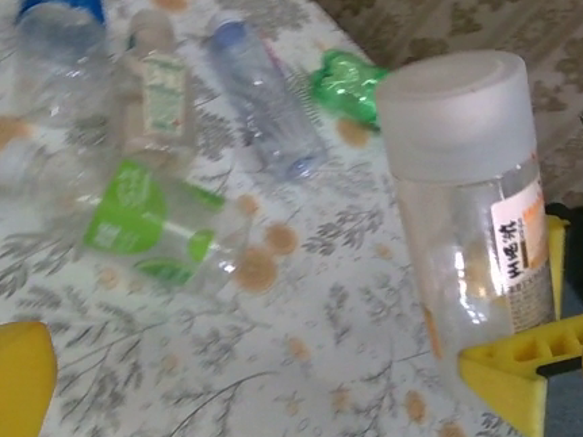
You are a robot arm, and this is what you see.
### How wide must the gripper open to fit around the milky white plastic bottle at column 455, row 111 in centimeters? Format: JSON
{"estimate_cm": 5.4}

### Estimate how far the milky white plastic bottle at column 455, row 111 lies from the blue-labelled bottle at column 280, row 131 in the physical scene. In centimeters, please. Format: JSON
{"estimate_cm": 28.7}

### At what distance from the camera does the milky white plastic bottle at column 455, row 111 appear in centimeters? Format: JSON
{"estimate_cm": 18.3}

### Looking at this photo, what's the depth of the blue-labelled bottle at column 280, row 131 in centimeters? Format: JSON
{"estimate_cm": 46.1}

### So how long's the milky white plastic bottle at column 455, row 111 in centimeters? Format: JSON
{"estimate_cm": 11.6}

